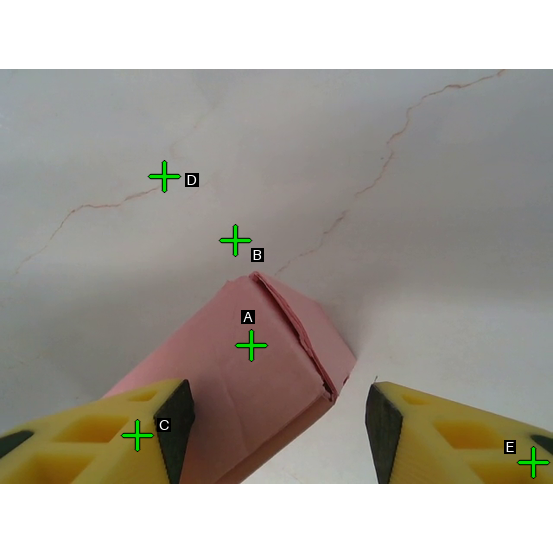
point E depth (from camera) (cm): 5.6
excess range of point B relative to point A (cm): 10.6
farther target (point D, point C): point D
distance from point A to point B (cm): 11.6
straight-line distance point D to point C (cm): 19.6
